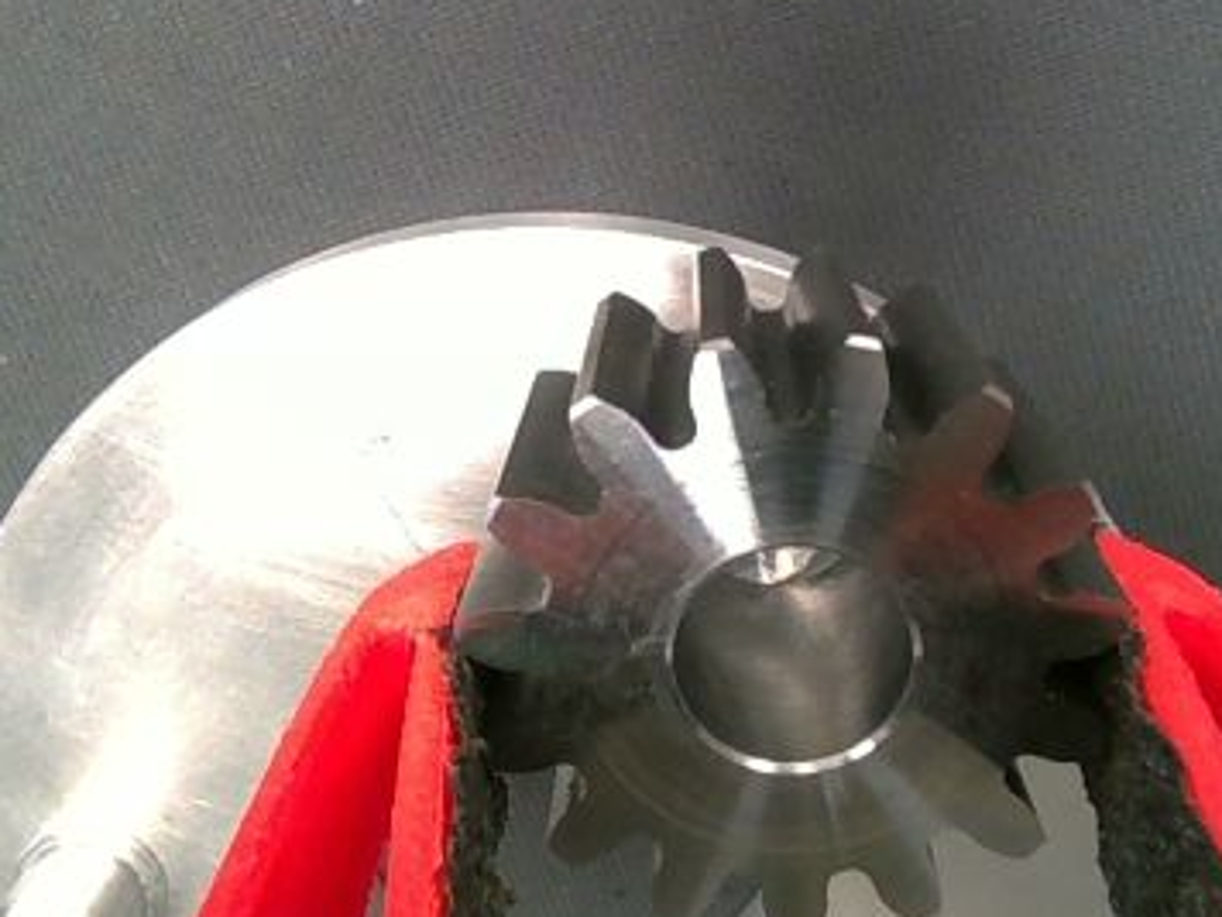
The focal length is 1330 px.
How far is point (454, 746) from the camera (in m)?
0.077
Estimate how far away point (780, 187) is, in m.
0.132
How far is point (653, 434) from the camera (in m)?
0.080
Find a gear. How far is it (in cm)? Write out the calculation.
Location: (770, 602)
Edges: (696, 911), (901, 295)
Size in pixels = √((901 − 696)² + (911 − 295)²) = 649 px
True size ≈ 4.3 cm
Depth = focal length × true size / size in pixels = 1330 × 4.3 / 649 = 8.8 cm
